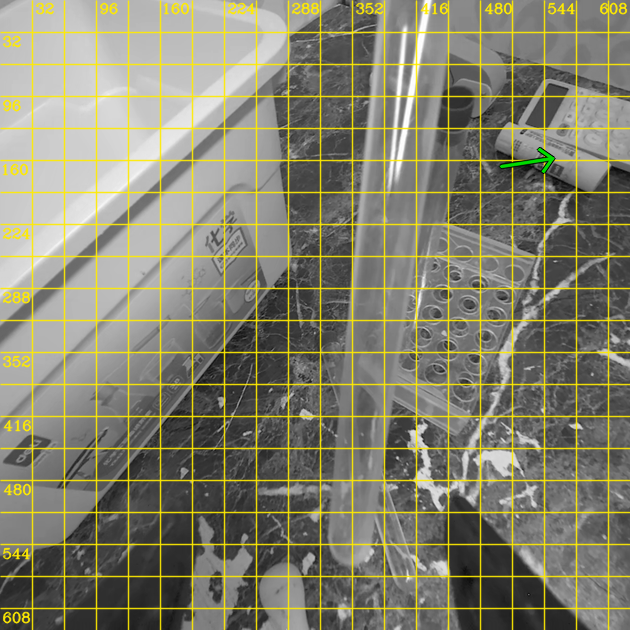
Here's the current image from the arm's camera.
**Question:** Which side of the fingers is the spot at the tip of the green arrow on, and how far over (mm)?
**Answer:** 219 millimeters to the right.

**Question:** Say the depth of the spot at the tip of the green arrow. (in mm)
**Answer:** 324 millimeters.

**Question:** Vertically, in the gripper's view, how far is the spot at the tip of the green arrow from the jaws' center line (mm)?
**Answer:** 62 millimeters up.

